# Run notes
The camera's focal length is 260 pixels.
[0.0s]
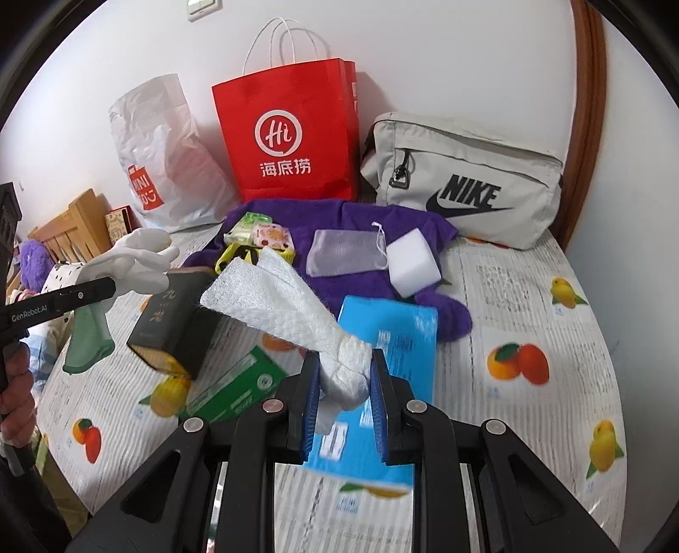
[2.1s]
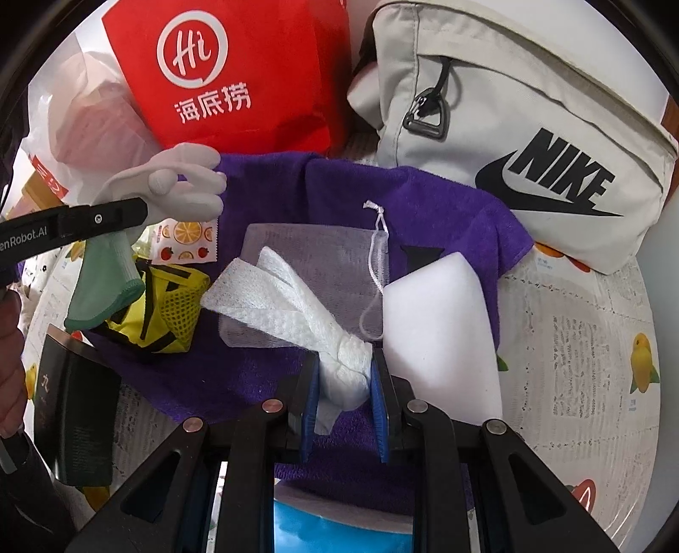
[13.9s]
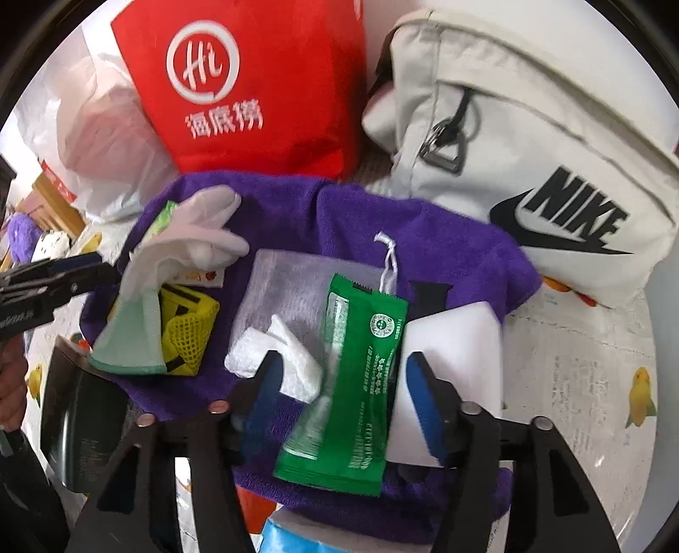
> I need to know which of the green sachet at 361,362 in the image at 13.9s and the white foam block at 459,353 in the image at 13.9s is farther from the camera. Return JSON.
{"value": "green sachet"}
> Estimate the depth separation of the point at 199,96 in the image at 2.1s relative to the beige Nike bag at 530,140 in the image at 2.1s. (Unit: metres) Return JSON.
{"value_m": 0.046}
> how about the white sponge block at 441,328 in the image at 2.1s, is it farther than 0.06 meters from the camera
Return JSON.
{"value": true}
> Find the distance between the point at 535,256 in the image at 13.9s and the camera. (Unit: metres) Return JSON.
{"value_m": 0.163}
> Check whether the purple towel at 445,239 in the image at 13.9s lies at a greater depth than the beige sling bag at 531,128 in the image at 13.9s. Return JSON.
{"value": true}
